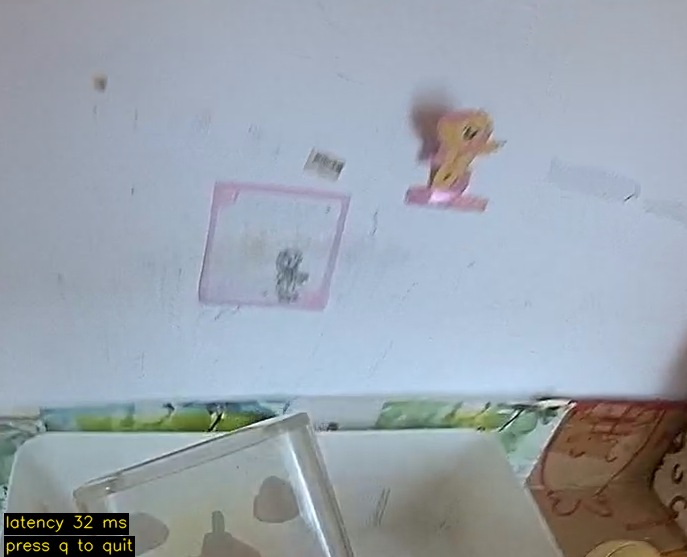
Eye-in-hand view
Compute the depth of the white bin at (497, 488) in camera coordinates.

about 385 mm

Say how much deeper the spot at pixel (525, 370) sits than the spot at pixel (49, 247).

about 130 mm

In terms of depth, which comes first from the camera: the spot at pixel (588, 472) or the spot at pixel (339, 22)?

the spot at pixel (339, 22)

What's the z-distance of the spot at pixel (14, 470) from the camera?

about 295 mm

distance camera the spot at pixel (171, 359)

about 340 mm

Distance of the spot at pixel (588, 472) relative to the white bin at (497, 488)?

about 169 mm

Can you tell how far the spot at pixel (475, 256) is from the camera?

about 366 mm

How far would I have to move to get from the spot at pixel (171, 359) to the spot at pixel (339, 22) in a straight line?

about 205 mm

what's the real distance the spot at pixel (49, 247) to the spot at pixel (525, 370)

about 316 mm

